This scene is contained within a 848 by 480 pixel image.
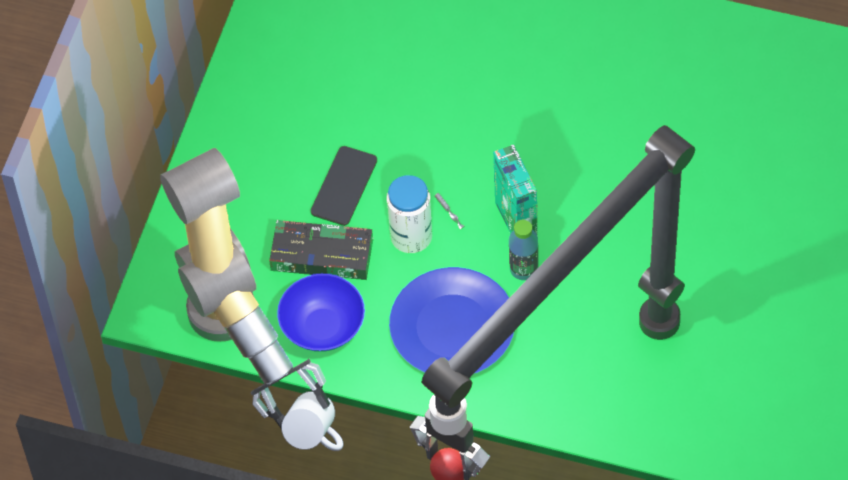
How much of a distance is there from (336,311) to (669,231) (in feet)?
2.111

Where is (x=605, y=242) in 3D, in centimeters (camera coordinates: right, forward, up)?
(31.0, 551.2, -0.4)

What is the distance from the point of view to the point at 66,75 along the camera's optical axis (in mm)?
5187

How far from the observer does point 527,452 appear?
6161mm

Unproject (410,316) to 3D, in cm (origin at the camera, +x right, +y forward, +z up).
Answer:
(-2.3, 544.3, -12.9)

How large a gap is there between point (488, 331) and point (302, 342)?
2.077ft

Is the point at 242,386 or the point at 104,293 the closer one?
the point at 104,293

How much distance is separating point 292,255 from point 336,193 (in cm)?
15.8

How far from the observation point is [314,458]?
20.248 ft

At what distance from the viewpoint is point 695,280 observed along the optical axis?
546.8 centimetres

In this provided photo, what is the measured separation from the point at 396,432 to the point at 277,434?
22.9 centimetres

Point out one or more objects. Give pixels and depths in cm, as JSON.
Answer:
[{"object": "bowl", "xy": [321, 312], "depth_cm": 545.9}, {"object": "jar", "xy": [409, 214], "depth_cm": 540.2}]

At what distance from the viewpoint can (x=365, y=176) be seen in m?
5.588

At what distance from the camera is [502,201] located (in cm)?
549.2

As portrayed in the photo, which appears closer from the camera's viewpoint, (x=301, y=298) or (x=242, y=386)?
(x=301, y=298)

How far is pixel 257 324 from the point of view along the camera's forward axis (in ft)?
16.949

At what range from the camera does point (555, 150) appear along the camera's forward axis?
5.610 metres

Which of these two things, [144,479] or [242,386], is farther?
[242,386]
